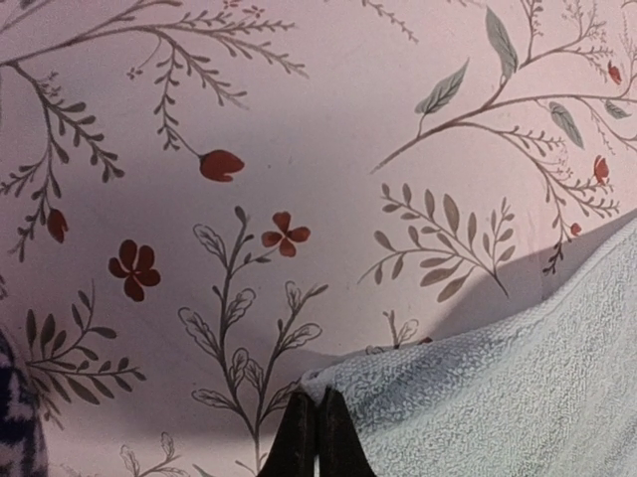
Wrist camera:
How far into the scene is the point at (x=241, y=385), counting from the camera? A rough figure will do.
around 9 centimeters
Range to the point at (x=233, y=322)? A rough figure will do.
around 9 centimeters
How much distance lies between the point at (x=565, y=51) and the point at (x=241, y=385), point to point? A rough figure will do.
around 17 centimeters
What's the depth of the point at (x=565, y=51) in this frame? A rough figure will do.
around 10 centimeters
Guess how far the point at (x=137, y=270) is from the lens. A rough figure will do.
around 9 centimeters
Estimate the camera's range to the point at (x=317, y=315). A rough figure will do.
around 9 centimeters
